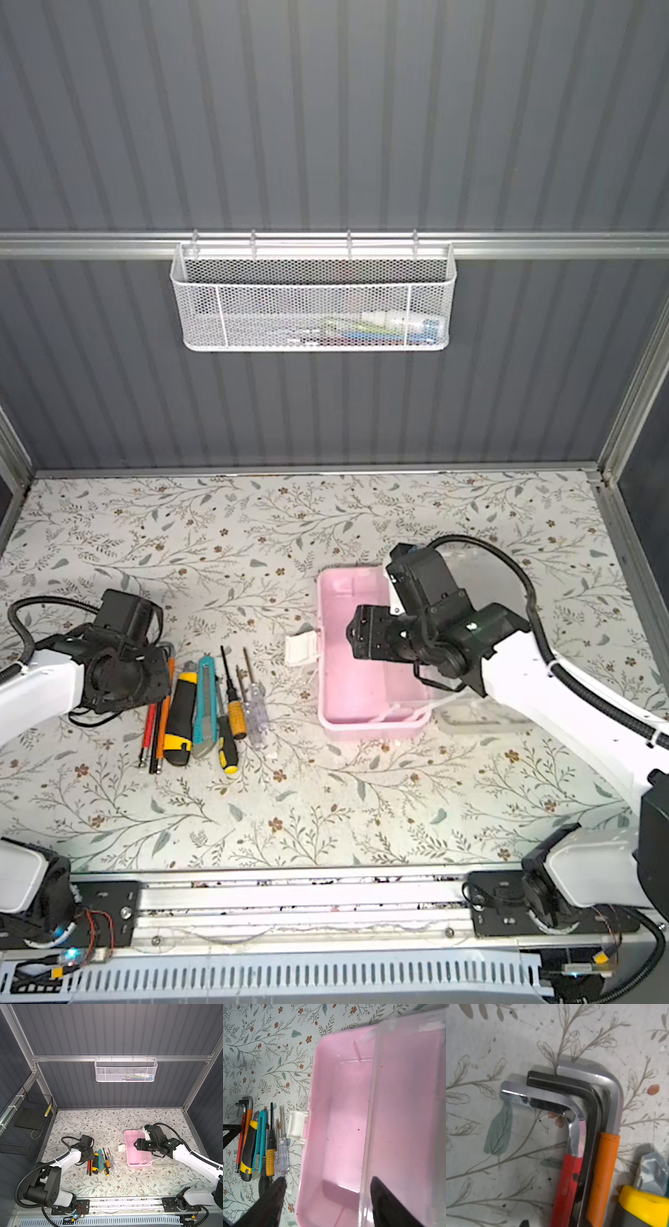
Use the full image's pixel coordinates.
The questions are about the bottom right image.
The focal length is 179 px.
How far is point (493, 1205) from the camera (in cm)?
10.7
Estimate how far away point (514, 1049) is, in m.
0.099
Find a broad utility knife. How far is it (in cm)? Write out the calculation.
Pixel: (641, 1217)
Edges: (614, 1213), (667, 1224)
Size in the image = √((667 − 614)² + (1224 − 1213)²) = 54 px
Real size ≈ 3.1 cm
Distance = focal length × real size ÷ size in the image = 179 × 3.1 ÷ 54 = 10.3 cm
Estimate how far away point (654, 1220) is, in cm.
10.4
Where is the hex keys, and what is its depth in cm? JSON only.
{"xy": [589, 1111], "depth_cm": 10.3}
